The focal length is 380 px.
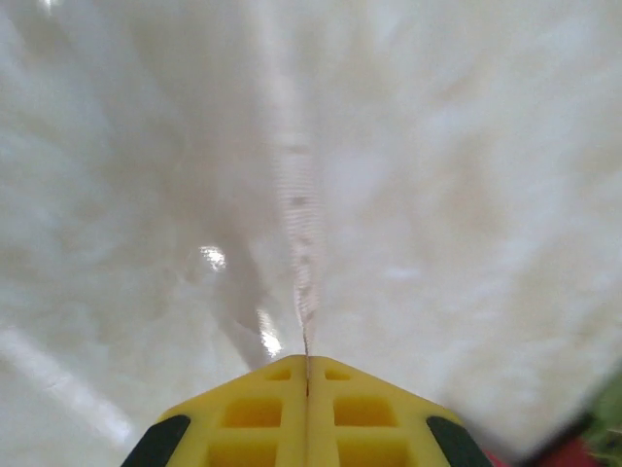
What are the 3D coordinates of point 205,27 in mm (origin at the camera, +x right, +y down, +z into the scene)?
(-26, -55, 99)

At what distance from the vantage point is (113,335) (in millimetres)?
123

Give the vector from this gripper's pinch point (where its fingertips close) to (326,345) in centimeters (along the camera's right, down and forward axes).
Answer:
(0.8, 1.1, 6.5)

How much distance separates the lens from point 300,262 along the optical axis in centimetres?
13.8

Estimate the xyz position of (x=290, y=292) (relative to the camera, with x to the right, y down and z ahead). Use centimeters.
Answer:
(-0.5, 2.0, 14.2)

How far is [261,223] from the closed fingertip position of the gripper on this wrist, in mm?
53

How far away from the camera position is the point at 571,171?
17.4 centimetres

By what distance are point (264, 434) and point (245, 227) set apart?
0.246ft

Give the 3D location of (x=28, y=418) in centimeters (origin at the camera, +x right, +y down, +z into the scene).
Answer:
(-9.0, 5.9, 12.3)

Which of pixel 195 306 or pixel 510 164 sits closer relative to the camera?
pixel 195 306

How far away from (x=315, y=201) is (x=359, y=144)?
0.024 metres

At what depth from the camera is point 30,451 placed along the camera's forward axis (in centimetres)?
12.8

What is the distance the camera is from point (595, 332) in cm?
24.0

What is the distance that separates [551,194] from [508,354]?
0.309 ft

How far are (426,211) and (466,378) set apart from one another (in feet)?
0.366

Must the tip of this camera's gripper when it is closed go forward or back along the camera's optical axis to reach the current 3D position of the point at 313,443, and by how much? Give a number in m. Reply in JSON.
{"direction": "back", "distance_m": 0.036}

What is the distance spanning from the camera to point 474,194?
0.157 metres

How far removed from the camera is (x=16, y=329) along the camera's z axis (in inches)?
4.37

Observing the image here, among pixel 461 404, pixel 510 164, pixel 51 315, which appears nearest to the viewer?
pixel 51 315

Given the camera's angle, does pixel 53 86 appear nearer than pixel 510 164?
Yes

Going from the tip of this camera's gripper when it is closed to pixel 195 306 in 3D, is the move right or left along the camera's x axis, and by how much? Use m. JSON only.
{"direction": "left", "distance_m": 0.038}

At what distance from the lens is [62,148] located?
98 millimetres

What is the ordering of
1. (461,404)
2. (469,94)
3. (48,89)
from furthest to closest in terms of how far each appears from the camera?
1. (461,404)
2. (469,94)
3. (48,89)

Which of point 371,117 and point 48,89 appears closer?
point 48,89

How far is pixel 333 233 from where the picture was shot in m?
0.139

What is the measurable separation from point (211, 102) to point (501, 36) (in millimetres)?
104
